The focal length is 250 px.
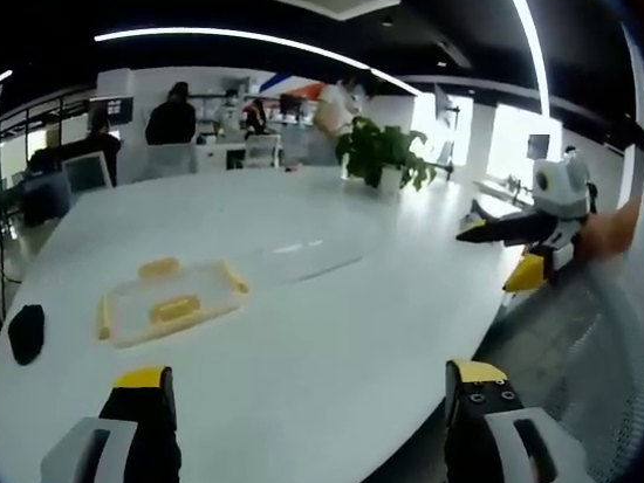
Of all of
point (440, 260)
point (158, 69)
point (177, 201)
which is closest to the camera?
point (440, 260)

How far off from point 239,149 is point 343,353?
10.375 ft

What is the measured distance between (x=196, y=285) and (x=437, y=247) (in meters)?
0.484

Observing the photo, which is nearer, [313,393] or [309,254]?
[313,393]

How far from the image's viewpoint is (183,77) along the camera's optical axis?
3552 mm

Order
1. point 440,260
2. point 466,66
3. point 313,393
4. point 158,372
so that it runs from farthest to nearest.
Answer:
point 466,66 > point 440,260 > point 313,393 > point 158,372

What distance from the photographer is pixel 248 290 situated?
30.9cm

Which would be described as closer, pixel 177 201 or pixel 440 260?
pixel 440 260

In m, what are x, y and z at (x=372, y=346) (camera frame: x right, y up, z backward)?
(0.056, -0.112, -0.247)

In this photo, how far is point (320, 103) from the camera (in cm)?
159.8

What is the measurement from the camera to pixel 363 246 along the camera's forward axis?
0.478 m

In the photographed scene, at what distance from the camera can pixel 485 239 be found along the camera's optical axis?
0.923 ft

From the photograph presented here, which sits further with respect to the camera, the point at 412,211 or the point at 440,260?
the point at 412,211

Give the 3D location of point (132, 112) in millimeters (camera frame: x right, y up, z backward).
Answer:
(-2252, 1606, -2050)

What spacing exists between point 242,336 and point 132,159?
3.815ft

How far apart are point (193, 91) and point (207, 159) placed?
267.3 cm

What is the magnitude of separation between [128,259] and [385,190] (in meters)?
0.779

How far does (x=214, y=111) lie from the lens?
4184mm

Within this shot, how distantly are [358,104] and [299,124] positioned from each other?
113.89 inches

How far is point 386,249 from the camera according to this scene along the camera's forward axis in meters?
0.474

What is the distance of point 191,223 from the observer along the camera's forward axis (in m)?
0.486

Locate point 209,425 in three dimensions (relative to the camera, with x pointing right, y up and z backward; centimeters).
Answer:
(-8.7, -14.4, -14.0)

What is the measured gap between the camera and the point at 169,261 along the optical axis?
28.8 cm
